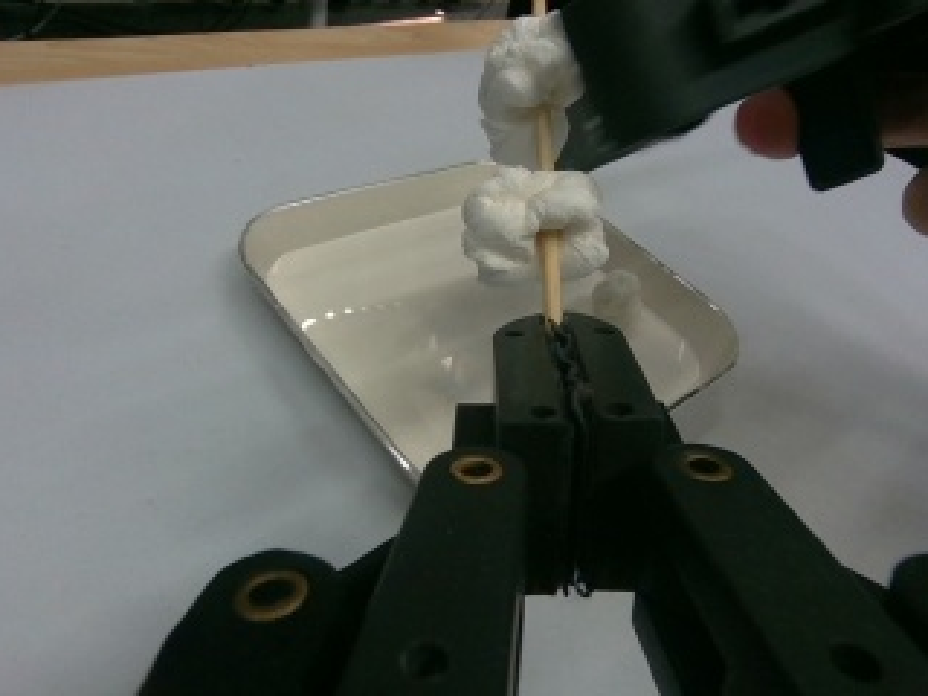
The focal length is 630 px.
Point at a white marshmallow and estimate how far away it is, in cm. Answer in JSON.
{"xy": [529, 201], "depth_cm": 13.2}
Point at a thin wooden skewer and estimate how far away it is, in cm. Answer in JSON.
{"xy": [549, 239], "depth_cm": 13.4}
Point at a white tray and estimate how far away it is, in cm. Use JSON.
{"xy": [355, 259], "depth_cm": 25.5}
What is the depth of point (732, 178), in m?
0.385
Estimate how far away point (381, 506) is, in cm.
18.2
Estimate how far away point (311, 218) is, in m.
0.250
